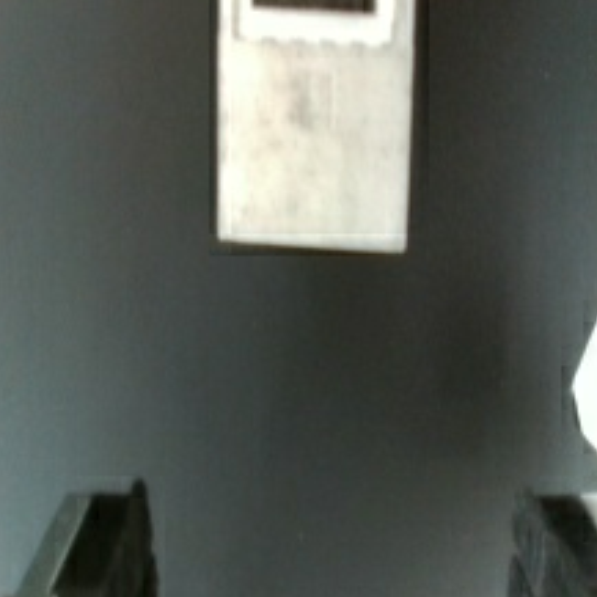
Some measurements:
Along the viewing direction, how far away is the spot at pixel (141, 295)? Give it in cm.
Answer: 10.4cm
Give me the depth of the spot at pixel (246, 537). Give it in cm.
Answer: 10.6cm
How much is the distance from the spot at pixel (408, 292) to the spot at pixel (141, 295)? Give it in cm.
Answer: 6.3cm
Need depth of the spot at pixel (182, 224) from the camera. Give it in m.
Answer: 0.103m
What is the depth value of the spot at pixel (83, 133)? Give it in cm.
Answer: 10.2cm
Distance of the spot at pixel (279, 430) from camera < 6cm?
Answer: nope
